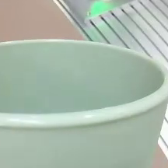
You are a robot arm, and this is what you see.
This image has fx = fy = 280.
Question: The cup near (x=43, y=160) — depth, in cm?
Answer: 6cm

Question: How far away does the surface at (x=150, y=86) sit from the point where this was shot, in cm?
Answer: 10cm

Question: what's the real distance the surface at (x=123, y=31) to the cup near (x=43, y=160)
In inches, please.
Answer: 25in

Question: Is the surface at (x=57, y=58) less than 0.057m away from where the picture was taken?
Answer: no

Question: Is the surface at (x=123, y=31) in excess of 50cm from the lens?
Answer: yes

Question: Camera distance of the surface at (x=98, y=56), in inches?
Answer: 5in

